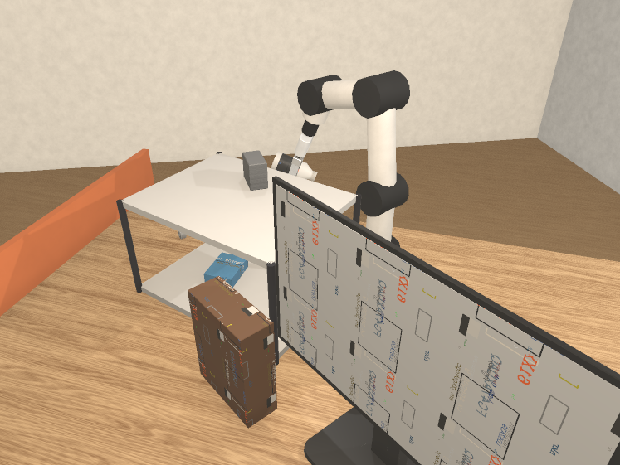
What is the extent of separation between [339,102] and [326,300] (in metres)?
0.615

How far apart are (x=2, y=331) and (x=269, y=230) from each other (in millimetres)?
634

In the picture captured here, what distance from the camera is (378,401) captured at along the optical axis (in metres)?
0.756

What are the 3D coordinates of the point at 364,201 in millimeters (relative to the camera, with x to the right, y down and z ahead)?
(134, -77, 1238)

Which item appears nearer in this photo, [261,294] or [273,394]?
[273,394]

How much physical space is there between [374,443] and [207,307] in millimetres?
355

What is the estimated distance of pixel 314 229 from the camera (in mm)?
730

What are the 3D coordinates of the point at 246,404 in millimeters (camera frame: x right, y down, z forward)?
(-107, 293, 855)

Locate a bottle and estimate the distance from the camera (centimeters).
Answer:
(286, 163), 147.7 centimeters

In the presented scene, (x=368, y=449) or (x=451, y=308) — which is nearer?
(x=451, y=308)

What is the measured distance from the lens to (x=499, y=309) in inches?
20.42

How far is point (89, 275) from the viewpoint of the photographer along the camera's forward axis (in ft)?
4.121

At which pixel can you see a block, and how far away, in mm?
(255, 170), 1095 mm

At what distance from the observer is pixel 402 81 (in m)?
1.125

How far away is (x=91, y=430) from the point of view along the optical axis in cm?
88.0

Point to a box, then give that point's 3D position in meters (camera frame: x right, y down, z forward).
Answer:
(235,349), at (-0.119, 0.186, 0.802)

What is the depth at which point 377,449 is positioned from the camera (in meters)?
0.827

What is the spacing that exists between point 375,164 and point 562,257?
57.9 cm

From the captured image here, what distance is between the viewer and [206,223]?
100.1cm

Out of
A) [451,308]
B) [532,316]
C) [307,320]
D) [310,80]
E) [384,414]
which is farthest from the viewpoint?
[310,80]
